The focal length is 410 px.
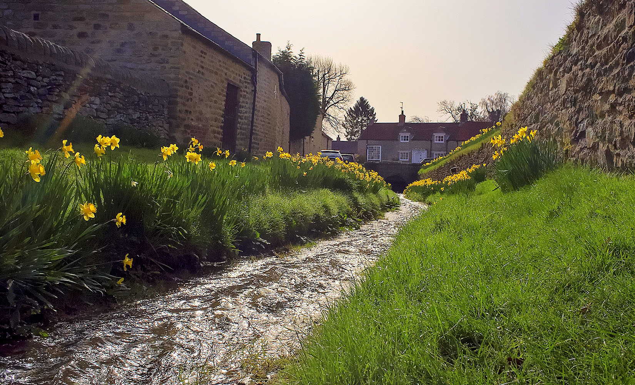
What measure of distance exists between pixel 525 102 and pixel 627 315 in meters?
9.55

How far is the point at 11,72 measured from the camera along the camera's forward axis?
8742 millimetres

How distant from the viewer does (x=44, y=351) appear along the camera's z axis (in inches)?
96.7

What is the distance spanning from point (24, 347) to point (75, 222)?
1237 millimetres

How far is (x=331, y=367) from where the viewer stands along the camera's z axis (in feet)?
6.64

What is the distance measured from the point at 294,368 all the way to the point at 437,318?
33.8 inches

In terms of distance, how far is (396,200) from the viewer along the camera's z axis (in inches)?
605

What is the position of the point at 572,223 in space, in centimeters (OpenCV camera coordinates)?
(232, 28, 371)

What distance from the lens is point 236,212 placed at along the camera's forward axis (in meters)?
5.68

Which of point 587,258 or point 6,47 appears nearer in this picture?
point 587,258

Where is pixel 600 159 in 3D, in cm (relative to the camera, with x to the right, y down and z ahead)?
(411, -48, 591)

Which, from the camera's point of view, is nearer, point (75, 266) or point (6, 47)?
point (75, 266)

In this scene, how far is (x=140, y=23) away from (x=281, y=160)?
8757 millimetres

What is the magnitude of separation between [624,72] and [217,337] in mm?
6193

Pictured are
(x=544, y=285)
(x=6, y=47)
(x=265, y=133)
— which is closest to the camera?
(x=544, y=285)

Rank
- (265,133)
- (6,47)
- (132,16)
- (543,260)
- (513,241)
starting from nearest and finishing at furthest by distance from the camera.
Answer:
(543,260) → (513,241) → (6,47) → (132,16) → (265,133)

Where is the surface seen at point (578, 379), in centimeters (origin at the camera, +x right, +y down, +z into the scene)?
(113, 81, 177)

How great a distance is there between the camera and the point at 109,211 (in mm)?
3891

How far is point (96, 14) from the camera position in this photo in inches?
559

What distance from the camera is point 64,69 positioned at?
9.93 metres

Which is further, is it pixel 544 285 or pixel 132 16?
pixel 132 16

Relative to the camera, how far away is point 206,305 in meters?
3.43

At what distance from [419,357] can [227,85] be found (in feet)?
56.2
